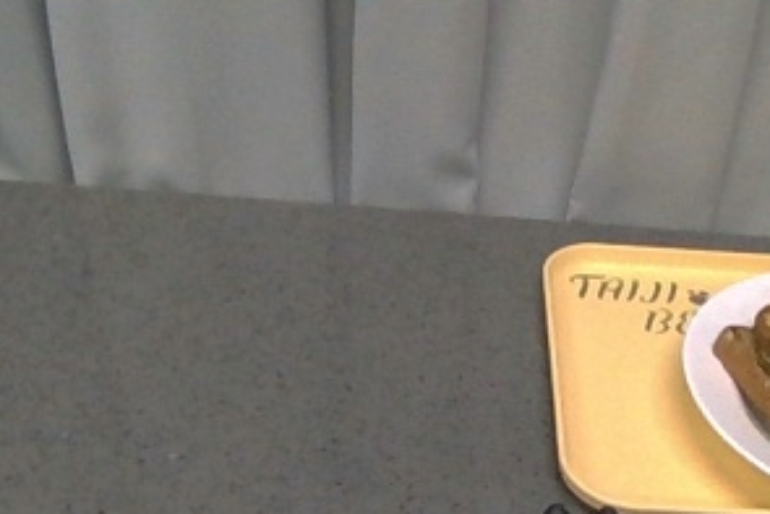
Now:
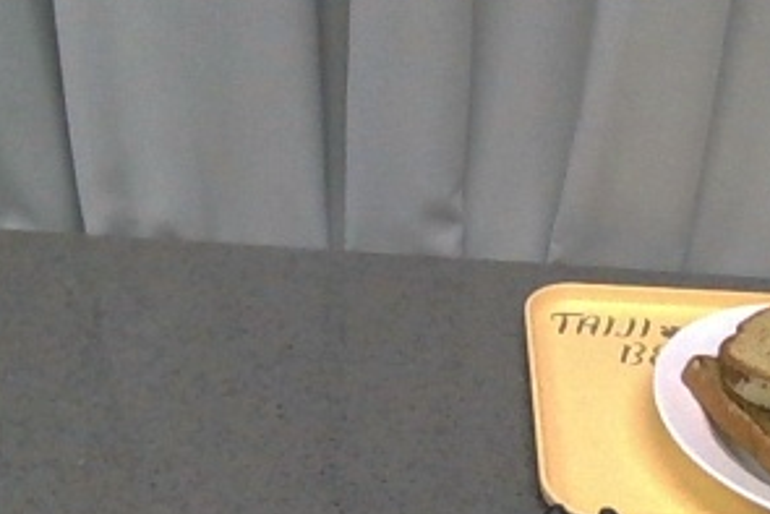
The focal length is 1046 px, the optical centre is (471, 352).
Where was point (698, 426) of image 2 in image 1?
[730, 403]
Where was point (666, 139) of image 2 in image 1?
[698, 90]
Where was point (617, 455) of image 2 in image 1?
[642, 433]
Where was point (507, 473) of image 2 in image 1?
[524, 451]
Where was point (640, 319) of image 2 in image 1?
[667, 283]
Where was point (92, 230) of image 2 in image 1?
[82, 181]
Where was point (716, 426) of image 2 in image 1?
[750, 403]
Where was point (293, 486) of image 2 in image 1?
[293, 463]
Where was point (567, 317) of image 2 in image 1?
[588, 279]
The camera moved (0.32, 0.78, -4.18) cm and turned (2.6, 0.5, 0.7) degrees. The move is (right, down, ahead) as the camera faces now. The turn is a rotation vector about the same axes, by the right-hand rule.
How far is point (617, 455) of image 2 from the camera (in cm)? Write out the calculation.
In image 1: (642, 433)
Lens distortion: small
With the camera's turn undone = (642, 433) rotated by (-2.6, -0.5, -0.7) degrees = (635, 479)
Parallax in y = 479 - 455 = 24 px
Pixels from centre = 479 - 352 = 127 px
Depth = (focal length * move down - pixels from centre * move ahead) / parallax = (1046 * 0.78 - 127 * (-4.18)) / 24 = (815.88 - (-530.86)) / 24 = 1346.74 / 24 = 56.1 cm
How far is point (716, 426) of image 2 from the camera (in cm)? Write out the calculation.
In image 1: (750, 403)
Lens distortion: small
With the camera's turn undone = (750, 403) rotated by (-2.6, -0.5, -0.7) degrees = (742, 447)
Parallax in x = 742 - 716 = 26 px
Pixels from centre = 742 - 471 = 271 px
Depth = (focal length * move right - pixels from centre * move ahead) / parallax = (1046 * 0.32 - 271 * (-4.18)) / 26 = (334.72 - (-1132.78)) / 26 = 1467.5 / 26 = 56.4 cm
